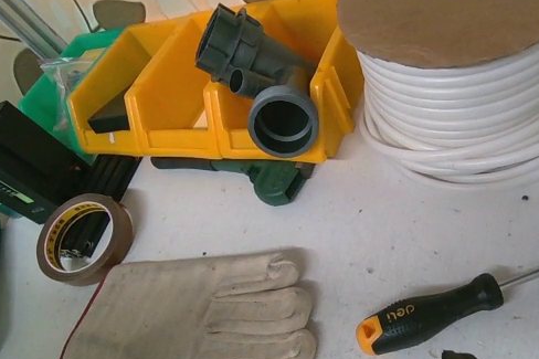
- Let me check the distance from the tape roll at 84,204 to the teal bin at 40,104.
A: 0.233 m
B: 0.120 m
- A: 0.233 m
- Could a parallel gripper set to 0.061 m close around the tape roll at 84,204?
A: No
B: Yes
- A: No
